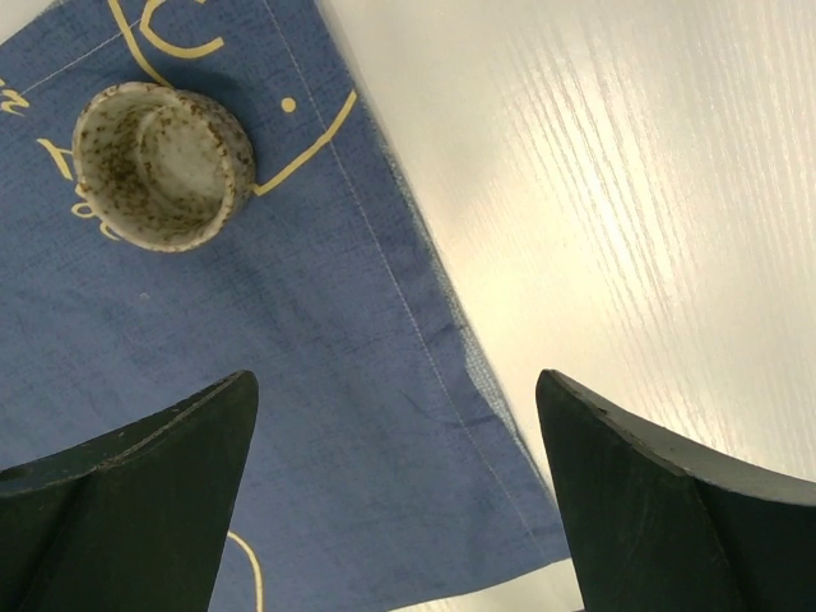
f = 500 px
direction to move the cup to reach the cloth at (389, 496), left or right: right
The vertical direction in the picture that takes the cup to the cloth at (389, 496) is down.
